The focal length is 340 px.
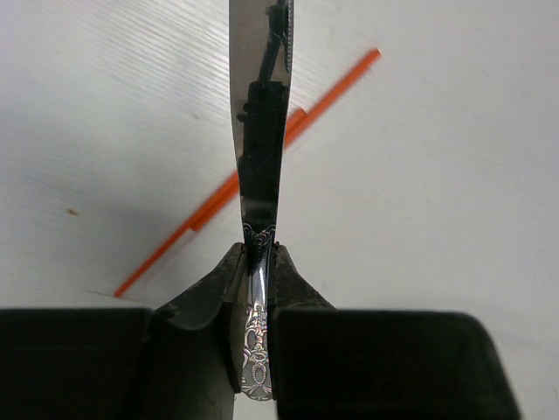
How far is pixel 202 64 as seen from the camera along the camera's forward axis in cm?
22.1

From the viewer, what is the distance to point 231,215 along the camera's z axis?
25.5cm

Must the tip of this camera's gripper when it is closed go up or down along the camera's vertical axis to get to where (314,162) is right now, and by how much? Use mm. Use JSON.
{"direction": "up", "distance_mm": 56}

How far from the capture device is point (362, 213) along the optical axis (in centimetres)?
28.9

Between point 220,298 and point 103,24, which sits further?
point 103,24

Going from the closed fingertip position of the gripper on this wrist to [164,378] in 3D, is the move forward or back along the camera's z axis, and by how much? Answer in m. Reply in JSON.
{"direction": "back", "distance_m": 0.107}

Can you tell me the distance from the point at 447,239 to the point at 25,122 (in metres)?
0.35

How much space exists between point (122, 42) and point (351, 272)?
0.799 feet

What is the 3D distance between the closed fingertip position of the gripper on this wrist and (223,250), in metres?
0.12

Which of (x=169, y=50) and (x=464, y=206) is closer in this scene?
(x=169, y=50)

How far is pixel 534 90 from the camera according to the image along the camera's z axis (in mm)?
311

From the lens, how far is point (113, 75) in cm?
20.8

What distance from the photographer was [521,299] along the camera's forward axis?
0.39m

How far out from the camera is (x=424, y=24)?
0.854 feet

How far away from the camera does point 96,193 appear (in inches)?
8.76

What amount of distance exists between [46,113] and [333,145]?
0.19 meters

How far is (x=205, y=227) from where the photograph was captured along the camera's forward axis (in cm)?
25.2

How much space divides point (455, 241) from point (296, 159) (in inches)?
7.43

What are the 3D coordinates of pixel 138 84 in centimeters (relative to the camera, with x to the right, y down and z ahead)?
(-8.4, -8.0, 21.3)

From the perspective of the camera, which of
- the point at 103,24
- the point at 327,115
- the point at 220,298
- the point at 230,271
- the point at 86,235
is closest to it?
the point at 220,298

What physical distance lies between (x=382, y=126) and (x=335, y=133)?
41 mm

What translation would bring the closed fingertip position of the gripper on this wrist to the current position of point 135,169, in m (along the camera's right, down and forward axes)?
(-0.085, -0.046, 0.076)

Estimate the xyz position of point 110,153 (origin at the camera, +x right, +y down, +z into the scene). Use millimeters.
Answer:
(-104, -38, 219)

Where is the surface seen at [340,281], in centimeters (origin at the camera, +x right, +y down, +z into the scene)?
(5.9, 6.0, 30.2)

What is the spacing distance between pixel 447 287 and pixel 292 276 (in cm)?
30.2

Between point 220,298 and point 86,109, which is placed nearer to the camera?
point 220,298

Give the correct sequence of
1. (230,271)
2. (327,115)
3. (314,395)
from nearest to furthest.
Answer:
(314,395)
(230,271)
(327,115)
